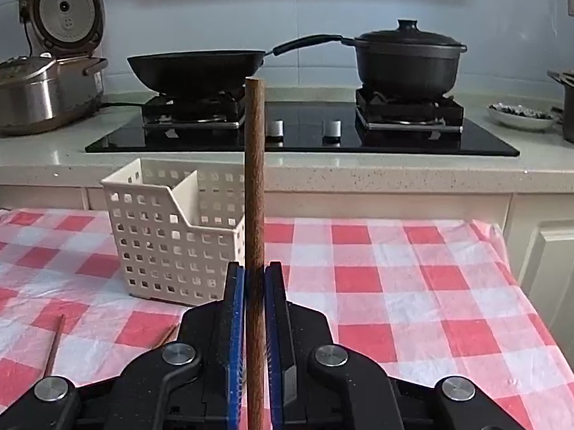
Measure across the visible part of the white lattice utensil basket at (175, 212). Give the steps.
Real size ≈ 16.1 cm
Edges: (172, 160), (172, 301)
Size in the image = 301 - 160 = 141 px
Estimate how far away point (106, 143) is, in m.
0.734
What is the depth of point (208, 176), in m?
0.455
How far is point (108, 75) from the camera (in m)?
1.198
